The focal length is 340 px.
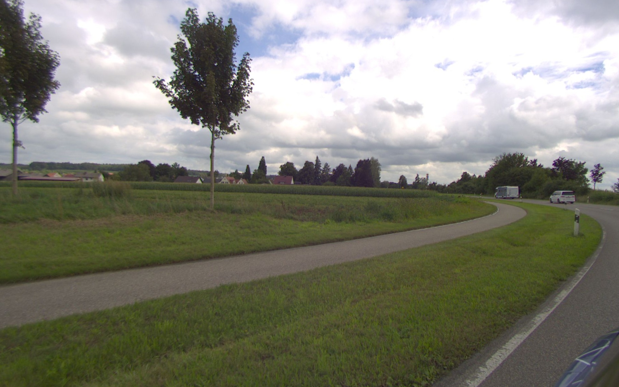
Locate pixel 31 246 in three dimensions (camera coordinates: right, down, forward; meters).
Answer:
(-5.98, 1.10, 7.39)

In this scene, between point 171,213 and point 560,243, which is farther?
point 171,213

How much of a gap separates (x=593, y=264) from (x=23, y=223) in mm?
13953

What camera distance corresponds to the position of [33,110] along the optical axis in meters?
12.9

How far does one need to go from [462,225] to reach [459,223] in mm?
1100

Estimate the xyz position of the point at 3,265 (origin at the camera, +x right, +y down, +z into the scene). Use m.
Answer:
(-5.60, 1.27, 6.30)

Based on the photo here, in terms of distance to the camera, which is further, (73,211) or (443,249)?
(73,211)

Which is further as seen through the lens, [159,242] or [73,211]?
[73,211]

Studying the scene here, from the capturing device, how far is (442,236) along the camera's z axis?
1226 centimetres

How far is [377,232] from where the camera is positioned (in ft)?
43.1

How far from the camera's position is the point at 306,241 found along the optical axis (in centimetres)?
1048

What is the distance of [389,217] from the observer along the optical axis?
1746 centimetres

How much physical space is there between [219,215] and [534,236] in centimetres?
1142

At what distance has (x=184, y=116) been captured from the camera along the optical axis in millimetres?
12551

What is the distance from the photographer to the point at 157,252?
311 inches

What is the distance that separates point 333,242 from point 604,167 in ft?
254

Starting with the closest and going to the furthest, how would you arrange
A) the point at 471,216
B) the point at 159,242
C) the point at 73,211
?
the point at 159,242
the point at 73,211
the point at 471,216

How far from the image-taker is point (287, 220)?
13.6 meters

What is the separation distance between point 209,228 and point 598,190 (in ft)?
217

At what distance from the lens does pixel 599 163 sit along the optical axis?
65237mm

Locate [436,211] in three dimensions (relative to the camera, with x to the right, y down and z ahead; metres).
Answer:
(8.18, 1.09, 21.89)

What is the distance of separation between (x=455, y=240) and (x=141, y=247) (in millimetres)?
9137

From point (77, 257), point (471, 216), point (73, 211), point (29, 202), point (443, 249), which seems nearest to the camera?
point (77, 257)
